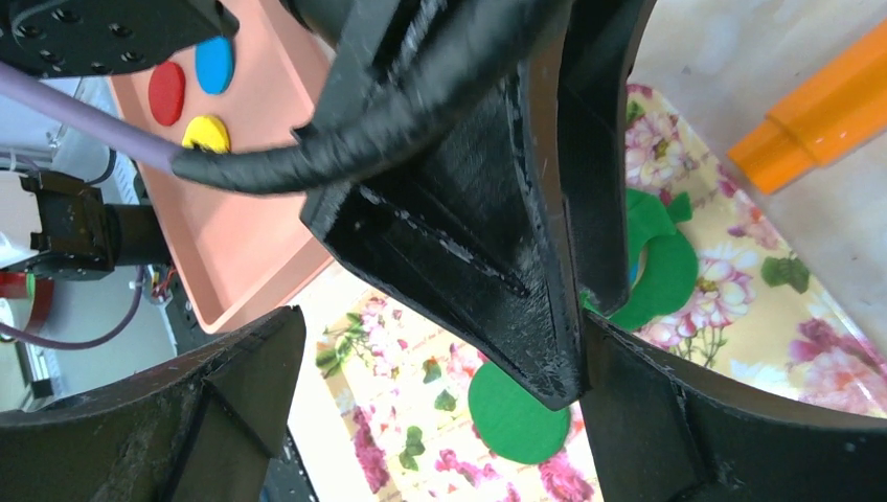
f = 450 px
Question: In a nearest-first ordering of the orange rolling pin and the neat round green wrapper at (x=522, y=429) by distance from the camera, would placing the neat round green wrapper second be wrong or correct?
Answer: Correct

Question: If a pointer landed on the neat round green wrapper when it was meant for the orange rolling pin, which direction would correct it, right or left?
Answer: Right

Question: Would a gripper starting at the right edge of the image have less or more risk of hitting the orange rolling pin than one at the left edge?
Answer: More

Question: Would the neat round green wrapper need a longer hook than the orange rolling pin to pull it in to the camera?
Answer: Yes

